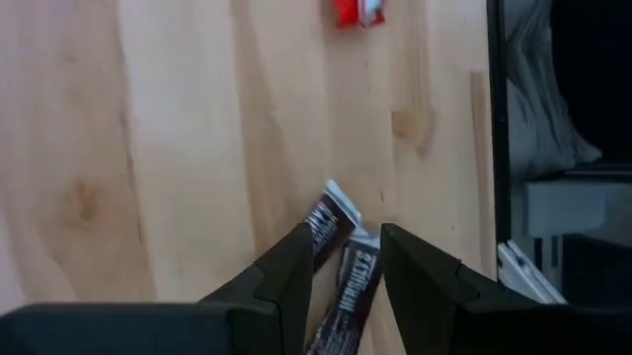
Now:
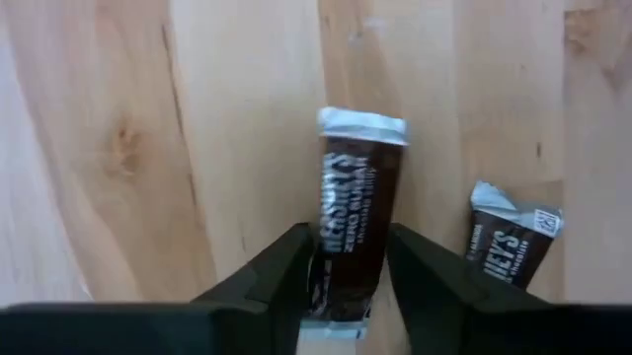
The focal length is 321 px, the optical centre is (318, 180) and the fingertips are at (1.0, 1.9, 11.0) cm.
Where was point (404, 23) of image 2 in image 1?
[297, 115]
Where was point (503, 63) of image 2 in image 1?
[358, 142]
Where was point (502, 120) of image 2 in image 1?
[359, 178]
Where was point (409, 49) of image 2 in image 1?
[299, 131]
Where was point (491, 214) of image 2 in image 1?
[355, 240]
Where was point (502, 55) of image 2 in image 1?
[357, 137]
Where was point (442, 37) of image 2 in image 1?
[321, 125]
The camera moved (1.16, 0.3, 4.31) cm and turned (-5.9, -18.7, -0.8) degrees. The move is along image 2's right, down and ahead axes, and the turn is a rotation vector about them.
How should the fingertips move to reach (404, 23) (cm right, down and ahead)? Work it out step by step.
Same point in image 1: (297, 115)
Lens distortion: small
Without the rotation = (297, 115) rotated by (5.9, 18.7, 0.8) degrees = (406, 77)
Parallax in y = 77 - 23 = 54 px
Pixels from centre = 77 - 180 = -103 px
Depth = (focal length * move down - pixels from centre * move ahead) / parallax = (321 * 0.3 - (-103) * 4.31) / 54 = (96.3 - (-443.93)) / 54 = 540.23 / 54 = 10.0 cm
Right of the camera = (x - centre x) * depth / focal length = (404 - 318) * 10.0 / 321 = 2.7 cm
Down from the camera = (y - centre y) * depth / focal length = (23 - 180) * 10.0 / 321 = -4.9 cm
From the fingertips = (right, down, depth) - fingertips = (2.7, -4.9, 10.0) - (1.0, 1.9, 11.0) = (1.7, -6.8, -1.0) cm
Between the fingers? no
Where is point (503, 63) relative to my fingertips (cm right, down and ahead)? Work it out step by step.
Same point in image 1: (358, 142)
Lens distortion: small
Without the rotation = (358, 142) rotated by (5.9, 18.7, 0.8) degrees = (476, 103)
Parallax in y = 103 - 63 = 40 px
Pixels from centre = 103 - 180 = -77 px
Depth = (focal length * move down - pixels from centre * move ahead) / parallax = (321 * 0.3 - (-77) * 4.31) / 40 = (96.3 - (-331.87)) / 40 = 428.17 / 40 = 10.7 cm
Right of the camera = (x - centre x) * depth / focal length = (503 - 318) * 10.7 / 321 = 6.2 cm
Down from the camera = (y - centre y) * depth / focal length = (63 - 180) * 10.7 / 321 = -3.9 cm
From the fingertips = (right, down, depth) - fingertips = (6.2, -3.9, 10.7) - (1.0, 1.9, 11.0) = (5.2, -5.8, -0.3) cm
Between the fingers? no
